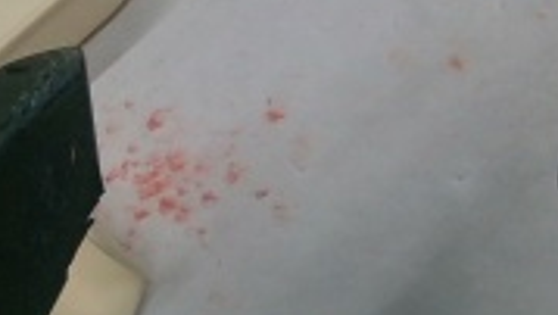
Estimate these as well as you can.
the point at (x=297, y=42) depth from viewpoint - 18 cm
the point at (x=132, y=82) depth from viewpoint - 19 cm
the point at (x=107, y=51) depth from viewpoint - 19 cm
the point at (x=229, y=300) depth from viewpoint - 15 cm
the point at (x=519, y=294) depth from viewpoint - 13 cm
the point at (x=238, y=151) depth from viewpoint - 17 cm
